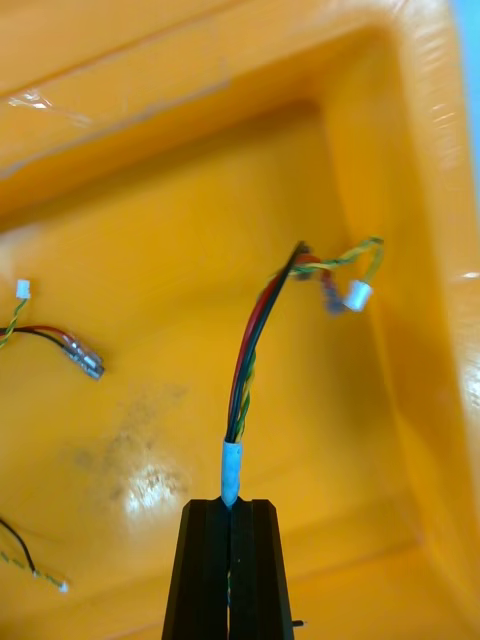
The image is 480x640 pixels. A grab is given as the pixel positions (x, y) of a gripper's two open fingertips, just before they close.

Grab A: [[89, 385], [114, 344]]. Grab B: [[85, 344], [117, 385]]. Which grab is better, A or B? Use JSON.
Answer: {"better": "A", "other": "finger_hits_object"}

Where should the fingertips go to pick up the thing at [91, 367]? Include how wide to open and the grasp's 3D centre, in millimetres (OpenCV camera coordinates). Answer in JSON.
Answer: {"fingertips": [[71, 373], [99, 337]], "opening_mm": 25, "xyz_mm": [-71, 18, 192]}

